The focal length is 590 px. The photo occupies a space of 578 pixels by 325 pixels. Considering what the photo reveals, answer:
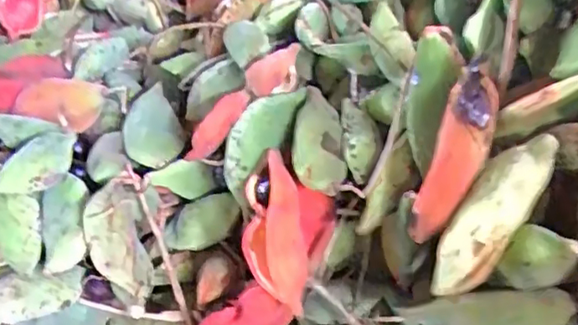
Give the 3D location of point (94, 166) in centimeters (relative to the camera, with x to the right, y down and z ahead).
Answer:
(-16.3, 0.3, 49.5)

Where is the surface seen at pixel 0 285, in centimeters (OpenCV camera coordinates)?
(-19.8, 8.4, 40.7)

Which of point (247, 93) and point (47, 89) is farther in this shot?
point (47, 89)

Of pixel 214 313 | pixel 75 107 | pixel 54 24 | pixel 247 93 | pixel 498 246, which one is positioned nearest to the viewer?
pixel 498 246

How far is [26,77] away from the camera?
0.554 m

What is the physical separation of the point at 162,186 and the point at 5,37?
0.914 ft

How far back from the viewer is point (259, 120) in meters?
0.438

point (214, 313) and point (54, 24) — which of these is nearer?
point (214, 313)

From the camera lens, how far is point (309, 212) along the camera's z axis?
0.424 m

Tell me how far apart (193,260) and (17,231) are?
132mm

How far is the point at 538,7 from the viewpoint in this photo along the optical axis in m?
0.412

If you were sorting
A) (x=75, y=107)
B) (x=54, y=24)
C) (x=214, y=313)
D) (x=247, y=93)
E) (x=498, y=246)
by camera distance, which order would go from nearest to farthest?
(x=498, y=246)
(x=214, y=313)
(x=247, y=93)
(x=75, y=107)
(x=54, y=24)

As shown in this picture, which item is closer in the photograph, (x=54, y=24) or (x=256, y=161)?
(x=256, y=161)

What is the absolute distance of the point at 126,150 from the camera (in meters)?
0.499

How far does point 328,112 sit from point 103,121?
0.233 meters

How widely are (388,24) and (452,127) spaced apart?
0.114 meters

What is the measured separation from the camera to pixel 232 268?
1.497 ft

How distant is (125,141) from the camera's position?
503 mm

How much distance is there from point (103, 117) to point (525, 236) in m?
0.386

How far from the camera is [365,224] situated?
1.243 feet

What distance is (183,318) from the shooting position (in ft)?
1.458

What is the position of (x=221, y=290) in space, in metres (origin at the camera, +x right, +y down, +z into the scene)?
(-0.050, 0.094, 0.436)

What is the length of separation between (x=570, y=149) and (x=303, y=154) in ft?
0.540
